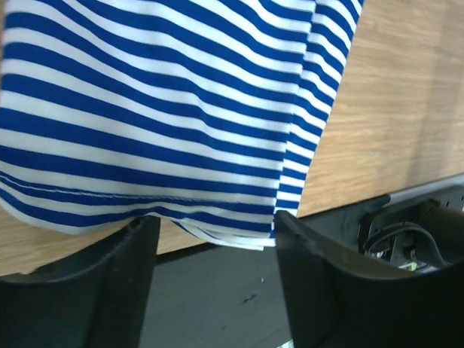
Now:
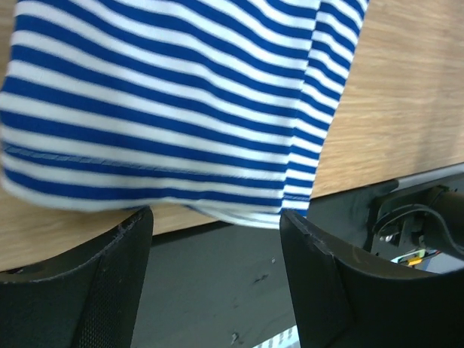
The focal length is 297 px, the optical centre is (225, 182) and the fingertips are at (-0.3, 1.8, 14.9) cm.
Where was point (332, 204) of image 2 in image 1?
[323, 221]
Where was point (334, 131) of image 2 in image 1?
[324, 149]
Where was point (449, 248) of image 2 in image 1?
[438, 263]
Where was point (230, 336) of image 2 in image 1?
out of view
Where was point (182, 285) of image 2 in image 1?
[169, 308]
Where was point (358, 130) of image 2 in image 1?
[349, 147]
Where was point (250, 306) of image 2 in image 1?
[238, 327]
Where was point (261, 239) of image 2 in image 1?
[249, 259]
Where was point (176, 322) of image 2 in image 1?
[162, 346]
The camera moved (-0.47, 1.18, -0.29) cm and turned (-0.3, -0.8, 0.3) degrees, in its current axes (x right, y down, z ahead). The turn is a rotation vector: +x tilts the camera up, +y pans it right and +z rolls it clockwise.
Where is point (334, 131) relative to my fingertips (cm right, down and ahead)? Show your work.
Same point in image 1: (324, 149)
Lens distortion: small
Without the rotation = (324, 149) rotated by (0.3, 0.8, -0.3) degrees = (329, 147)
Parallax in y = 147 − 131 = 16 px
Pixels from centre = 147 − 182 = -35 px
Depth = (focal length × move down − pixels from centre × move ahead) / parallax = (297 × 1.18 − (-35) × (-0.29)) / 16 = (350.46 − 10.15) / 16 = 340.31 / 16 = 21.3 cm
Right of the camera = (x − centre x) × depth / focal length = (334 − 225) × 21.3 / 297 = 7.8 cm
Down from the camera = (y − centre y) × depth / focal length = (131 − 182) × 21.3 / 297 = -3.7 cm
Offset = (right, down, depth) − fingertips = (7.8, -3.7, 21.3) − (-0.3, 1.8, 14.9) = (8.1, -5.5, 6.4) cm
Between the fingers? no
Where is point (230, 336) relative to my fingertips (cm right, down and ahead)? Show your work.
Same point in image 1: out of view, so can't triangulate
Depth by eye ≈ 20.5 cm
Right of the camera = (x − centre x) × depth / focal length = (230 − 225) × 20.5 / 297 = 0.3 cm
Down from the camera = (y − centre y) × depth / focal length = (336 − 182) × 20.5 / 297 = 10.6 cm
Offset = (right, down, depth) − fingertips = (0.3, 10.6, 20.5) − (-0.3, 1.8, 14.9) = (0.6, 8.8, 5.6) cm
Between the fingers? no
